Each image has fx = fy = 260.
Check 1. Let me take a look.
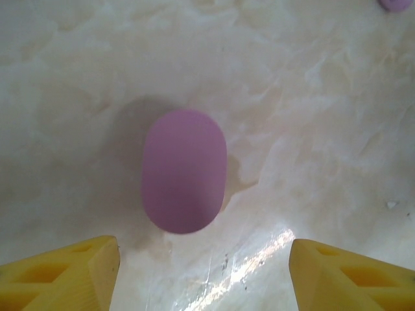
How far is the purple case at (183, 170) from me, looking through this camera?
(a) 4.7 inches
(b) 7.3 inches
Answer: a
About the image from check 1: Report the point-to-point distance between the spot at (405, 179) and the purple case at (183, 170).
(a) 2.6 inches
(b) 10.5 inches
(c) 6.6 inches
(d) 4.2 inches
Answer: c
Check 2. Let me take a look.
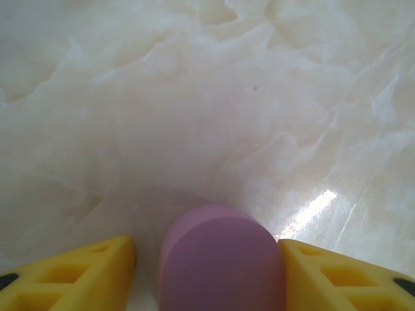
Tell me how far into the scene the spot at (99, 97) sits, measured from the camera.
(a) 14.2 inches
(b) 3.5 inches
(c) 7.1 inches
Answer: b
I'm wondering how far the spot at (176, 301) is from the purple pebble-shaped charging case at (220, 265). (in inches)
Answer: 0.6 inches
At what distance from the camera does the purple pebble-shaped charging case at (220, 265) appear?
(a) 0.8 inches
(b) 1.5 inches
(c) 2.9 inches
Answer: c
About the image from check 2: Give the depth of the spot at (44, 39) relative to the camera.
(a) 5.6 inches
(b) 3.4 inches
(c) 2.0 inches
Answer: b
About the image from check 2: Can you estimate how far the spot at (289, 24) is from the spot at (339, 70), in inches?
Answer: 1.2 inches
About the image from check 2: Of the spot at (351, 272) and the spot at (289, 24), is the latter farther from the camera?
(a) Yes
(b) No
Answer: a
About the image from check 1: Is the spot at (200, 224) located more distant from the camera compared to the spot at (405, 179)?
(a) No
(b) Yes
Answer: a
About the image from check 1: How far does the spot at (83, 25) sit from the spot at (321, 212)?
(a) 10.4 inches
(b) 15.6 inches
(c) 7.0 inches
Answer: c
